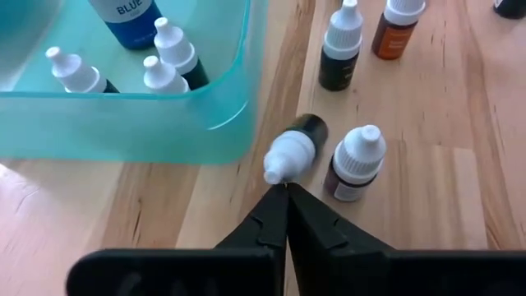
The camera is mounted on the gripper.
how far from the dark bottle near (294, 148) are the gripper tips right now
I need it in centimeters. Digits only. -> 2.1
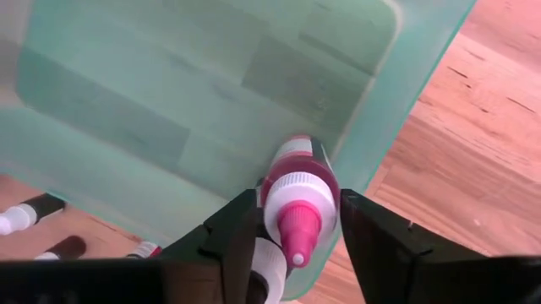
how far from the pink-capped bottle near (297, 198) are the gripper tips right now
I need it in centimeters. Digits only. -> 0.6
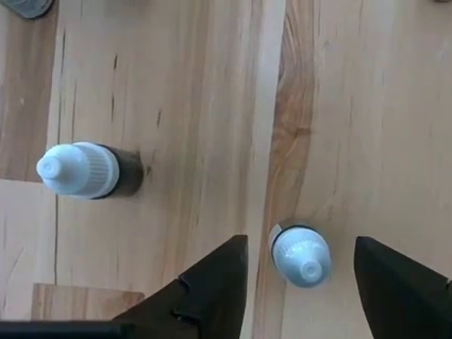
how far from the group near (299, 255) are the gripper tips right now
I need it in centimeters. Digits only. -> 1.2
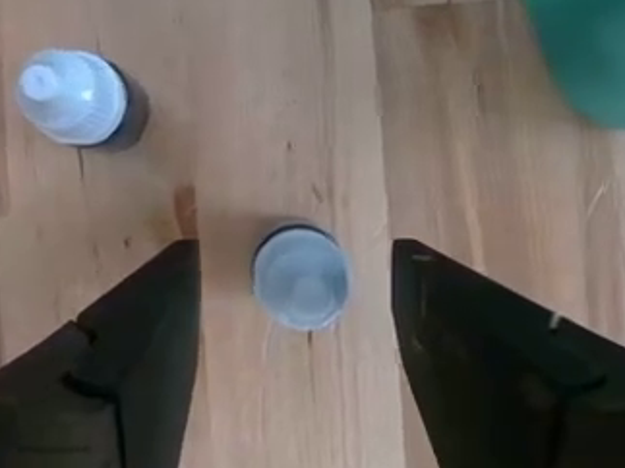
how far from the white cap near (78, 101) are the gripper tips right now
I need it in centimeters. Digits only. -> 4.8
